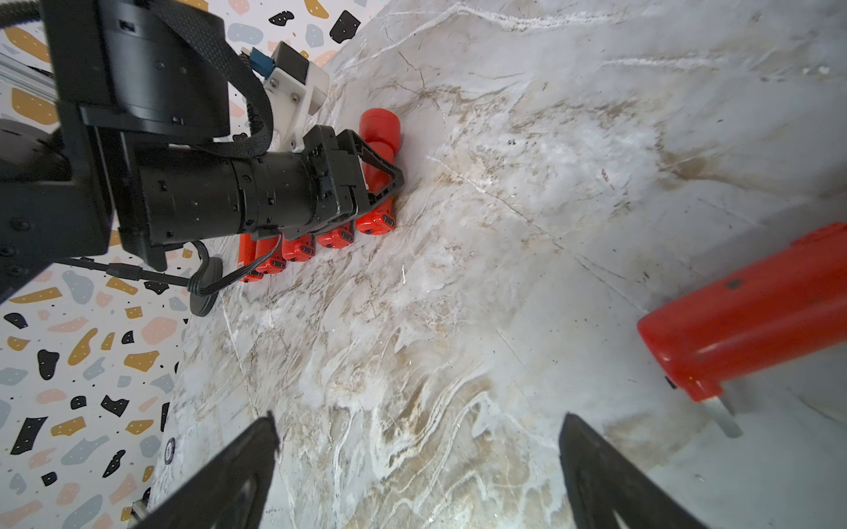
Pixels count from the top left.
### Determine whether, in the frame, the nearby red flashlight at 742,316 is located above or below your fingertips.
above

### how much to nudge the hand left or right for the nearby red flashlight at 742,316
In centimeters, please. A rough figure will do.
13cm to the right

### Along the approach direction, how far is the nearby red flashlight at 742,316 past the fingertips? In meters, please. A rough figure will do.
roughly 0.04m

